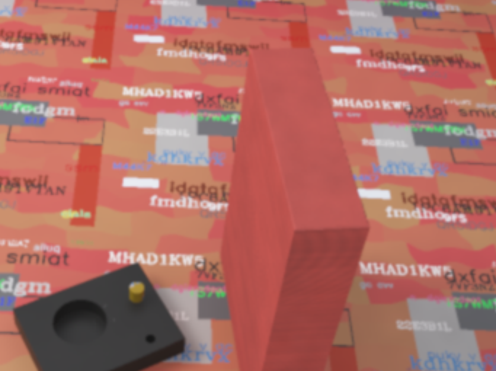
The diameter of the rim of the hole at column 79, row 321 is 0.035 m.
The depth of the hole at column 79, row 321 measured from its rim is 0.012 m.
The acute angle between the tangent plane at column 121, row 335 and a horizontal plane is 0 degrees.
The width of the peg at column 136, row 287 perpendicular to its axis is 0.010 m.
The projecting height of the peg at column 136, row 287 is 0.010 m.
